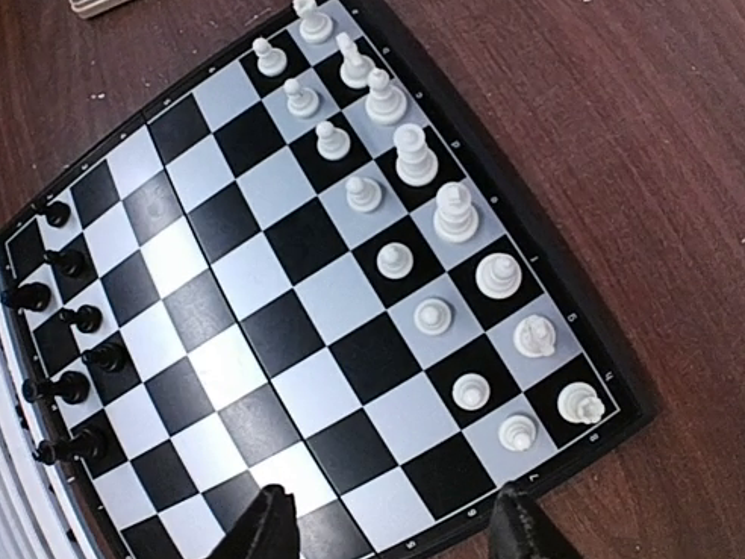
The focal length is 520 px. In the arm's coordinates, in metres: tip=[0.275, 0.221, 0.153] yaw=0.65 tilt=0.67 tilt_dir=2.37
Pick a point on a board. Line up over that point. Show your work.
Board: pixel (282, 365)
Spot straight below the gripper: (427, 427)
Offset right in the image ≈ -0.066 m
Offset up in the image ≈ 0.027 m
Image right, in the arm's axes = (cos(yaw), sin(yaw)) = (cos(0.65), sin(0.65)) = (0.796, 0.605)
Image up, in the arm's axes = (-sin(yaw), cos(yaw)) = (-0.605, 0.796)
Move = offset right · image right + offset up · image up = -0.066 · (0.796, 0.605) + 0.027 · (-0.605, 0.796) = (-0.069, -0.018) m
New position = tip + move = (0.275, 0.221) + (-0.069, -0.018) = (0.206, 0.203) m
Length of the move = √((-0.069)² + (-0.018)²) = 0.071 m
Lined up before moving (within 0.02 m)? 0.071 ≥ 0.02, so no
